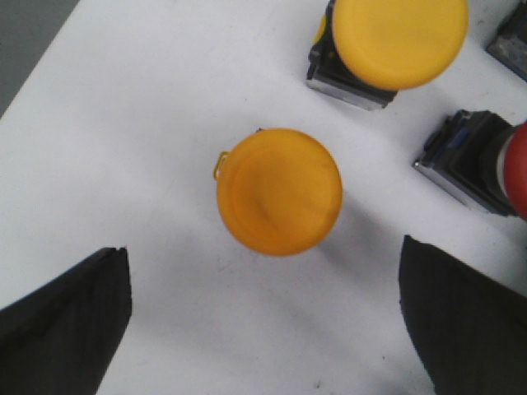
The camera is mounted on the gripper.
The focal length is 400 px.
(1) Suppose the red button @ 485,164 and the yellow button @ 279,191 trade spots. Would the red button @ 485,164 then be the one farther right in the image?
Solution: no
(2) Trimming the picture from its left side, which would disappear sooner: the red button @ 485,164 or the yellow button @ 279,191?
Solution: the yellow button
